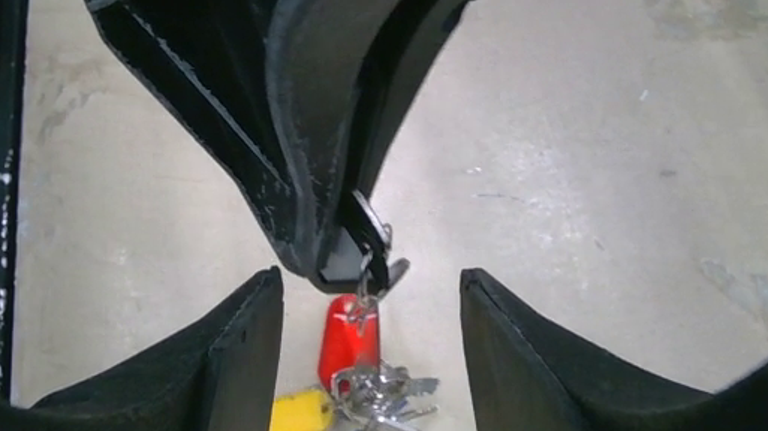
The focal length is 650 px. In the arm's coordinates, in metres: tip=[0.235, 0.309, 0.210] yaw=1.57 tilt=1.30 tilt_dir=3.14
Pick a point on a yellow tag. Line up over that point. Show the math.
Yellow tag: at (300, 410)
Spot straight below the gripper: (371, 261)
Offset right in the picture ≈ -0.035 m
Offset up in the picture ≈ -0.014 m
Picture right, in the arm's axes = (cos(yaw), sin(yaw)) = (cos(1.57), sin(1.57)) = (0.001, 1.000)
Picture up, in the arm's axes = (-sin(yaw), cos(yaw)) = (-1.000, 0.001)
Move = offset right × picture right + offset up × picture up = -0.035 × (0.001, 1.000) + (-0.014) × (-1.000, 0.001) = (0.014, -0.035) m
New position = tip + move = (0.235, 0.309) + (0.014, -0.035) = (0.249, 0.274) m
Distance to move = √(0.014² + (-0.035)²) = 0.038 m
Lined up before the move (within 0.02 m)? 0.038 ≥ 0.02, so no
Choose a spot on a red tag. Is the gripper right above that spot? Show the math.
Red tag: at (352, 340)
Spot straight below the gripper: (371, 261)
Offset right in the picture ≈ -0.011 m
Offset up in the picture ≈ 0.019 m, after correcting for the viewing angle (in raw pixels, the point is below the landing spot)
Picture right, in the arm's axes = (cos(yaw), sin(yaw)) = (cos(1.57), sin(1.57)) = (0.001, 1.000)
Picture up, in the arm's axes = (-sin(yaw), cos(yaw)) = (-1.000, 0.001)
Move = offset right × picture right + offset up × picture up = -0.011 × (0.001, 1.000) + 0.019 × (-1.000, 0.001) = (-0.019, -0.011) m
New position = tip + move = (0.235, 0.309) + (-0.019, -0.011) = (0.216, 0.298) m
Distance to move = √((-0.019)² + (-0.011)²) = 0.022 m
Lined up (within 0.02 m)? 0.022 ≥ 0.02, so no
